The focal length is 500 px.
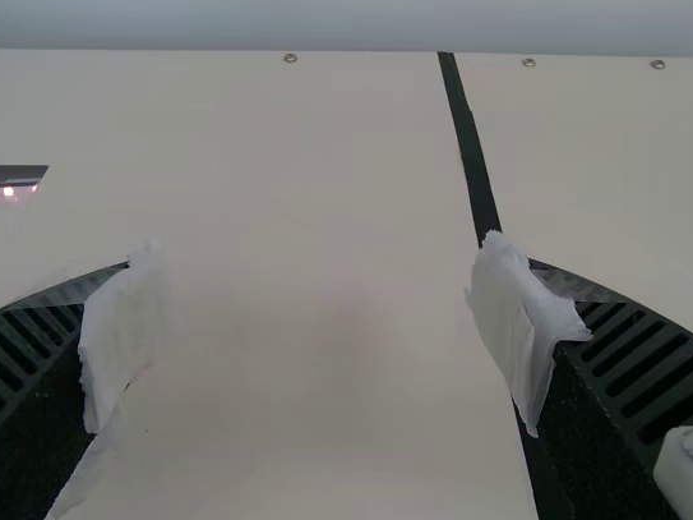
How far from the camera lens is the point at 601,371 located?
0.255 feet

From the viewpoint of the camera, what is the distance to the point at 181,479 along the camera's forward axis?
26.8 cm

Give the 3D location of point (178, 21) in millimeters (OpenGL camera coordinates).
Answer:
(-193, 273, -580)

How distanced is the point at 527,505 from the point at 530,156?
0.290 metres

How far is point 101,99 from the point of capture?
1.593ft

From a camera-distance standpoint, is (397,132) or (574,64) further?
(574,64)

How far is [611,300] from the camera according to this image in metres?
0.088

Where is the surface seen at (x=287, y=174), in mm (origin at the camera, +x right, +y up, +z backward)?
(-49, 71, -422)

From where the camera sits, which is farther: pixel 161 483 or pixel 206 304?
pixel 206 304

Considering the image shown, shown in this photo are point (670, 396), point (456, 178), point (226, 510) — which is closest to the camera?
point (670, 396)

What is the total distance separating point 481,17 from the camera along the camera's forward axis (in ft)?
1.878

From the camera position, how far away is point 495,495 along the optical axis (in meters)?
0.263

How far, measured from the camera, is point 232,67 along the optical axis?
0.525m

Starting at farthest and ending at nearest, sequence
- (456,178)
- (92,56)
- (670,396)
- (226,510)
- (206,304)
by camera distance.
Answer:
(92,56) → (456,178) → (206,304) → (226,510) → (670,396)

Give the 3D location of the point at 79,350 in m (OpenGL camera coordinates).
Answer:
(-0.045, -0.015, -0.084)

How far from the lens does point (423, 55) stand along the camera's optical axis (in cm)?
54.5

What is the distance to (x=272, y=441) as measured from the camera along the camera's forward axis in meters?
0.281

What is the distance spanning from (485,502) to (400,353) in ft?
0.322

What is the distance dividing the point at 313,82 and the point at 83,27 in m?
0.296

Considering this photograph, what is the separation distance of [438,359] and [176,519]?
17.3cm

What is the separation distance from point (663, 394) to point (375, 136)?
40.6 centimetres

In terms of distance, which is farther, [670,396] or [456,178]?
[456,178]

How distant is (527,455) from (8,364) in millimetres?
272
